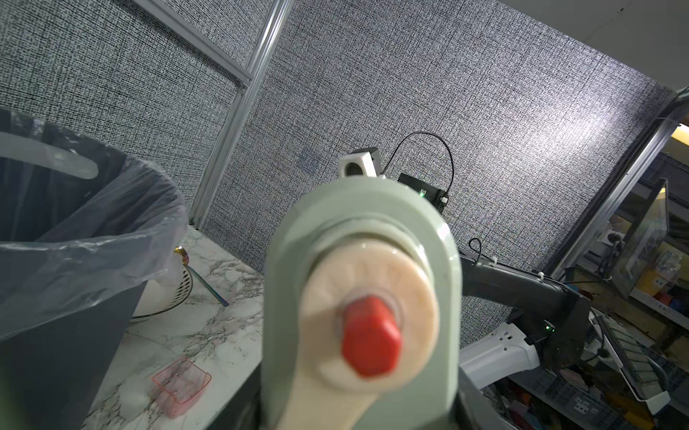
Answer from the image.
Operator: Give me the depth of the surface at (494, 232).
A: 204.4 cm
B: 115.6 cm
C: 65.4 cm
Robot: C: 65.4 cm
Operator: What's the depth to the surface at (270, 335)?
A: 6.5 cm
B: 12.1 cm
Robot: A: 6.5 cm
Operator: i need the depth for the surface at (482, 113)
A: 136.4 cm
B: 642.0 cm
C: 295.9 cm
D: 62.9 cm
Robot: D: 62.9 cm
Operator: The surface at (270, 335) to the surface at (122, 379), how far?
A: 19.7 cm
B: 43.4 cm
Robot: B: 43.4 cm
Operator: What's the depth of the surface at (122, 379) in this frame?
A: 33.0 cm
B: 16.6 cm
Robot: A: 33.0 cm
